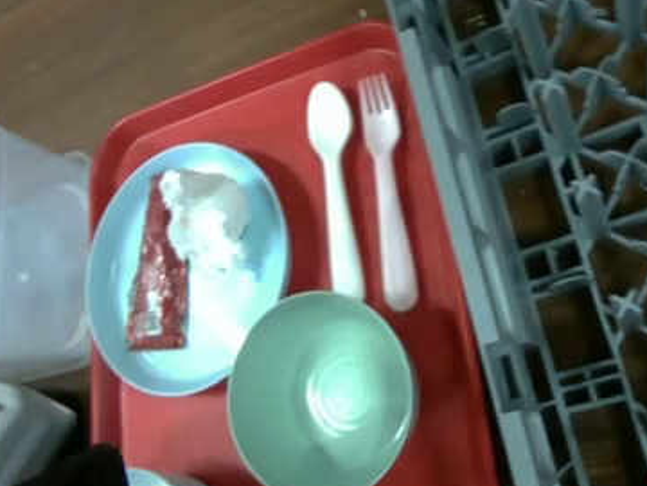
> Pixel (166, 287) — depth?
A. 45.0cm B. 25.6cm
A
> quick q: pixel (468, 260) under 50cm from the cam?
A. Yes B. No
A
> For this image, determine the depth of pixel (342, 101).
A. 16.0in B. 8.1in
A
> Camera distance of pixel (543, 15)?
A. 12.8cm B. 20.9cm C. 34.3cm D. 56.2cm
C
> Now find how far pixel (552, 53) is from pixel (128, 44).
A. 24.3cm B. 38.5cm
B
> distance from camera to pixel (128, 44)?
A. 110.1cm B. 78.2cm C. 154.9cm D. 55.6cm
D
